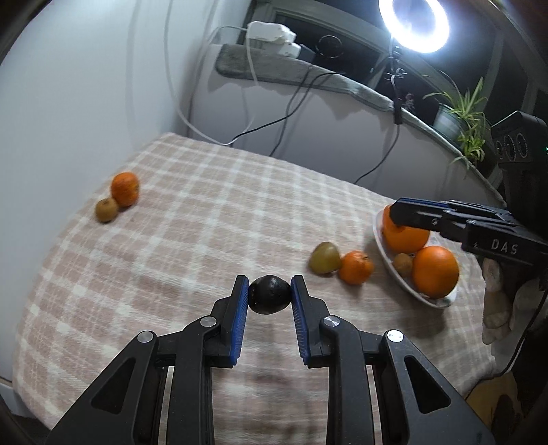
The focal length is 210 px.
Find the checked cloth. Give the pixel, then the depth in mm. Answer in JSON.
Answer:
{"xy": [212, 219], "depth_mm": 227}

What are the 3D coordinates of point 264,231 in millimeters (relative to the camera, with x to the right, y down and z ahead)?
(-6, 5, 238)

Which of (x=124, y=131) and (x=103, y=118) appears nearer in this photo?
(x=103, y=118)

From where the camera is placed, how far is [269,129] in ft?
1.599

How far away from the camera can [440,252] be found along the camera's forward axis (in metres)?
0.203

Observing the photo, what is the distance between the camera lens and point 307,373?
0.136m

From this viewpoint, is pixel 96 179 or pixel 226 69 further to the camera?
pixel 226 69

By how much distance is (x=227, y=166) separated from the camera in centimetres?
31.1

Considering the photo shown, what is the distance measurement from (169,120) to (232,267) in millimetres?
362

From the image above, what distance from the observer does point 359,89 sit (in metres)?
0.381

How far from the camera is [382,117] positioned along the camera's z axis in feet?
1.402

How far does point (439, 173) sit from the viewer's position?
0.502 meters

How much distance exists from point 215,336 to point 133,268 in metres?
0.129

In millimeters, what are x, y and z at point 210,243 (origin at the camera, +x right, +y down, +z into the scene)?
(-59, 16, 202)

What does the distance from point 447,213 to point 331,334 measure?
0.383 ft

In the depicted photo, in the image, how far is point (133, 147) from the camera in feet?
0.884

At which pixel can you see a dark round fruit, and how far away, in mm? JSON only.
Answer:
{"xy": [269, 295], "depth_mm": 110}

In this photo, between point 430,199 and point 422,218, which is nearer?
point 422,218

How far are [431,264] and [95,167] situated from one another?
0.438m
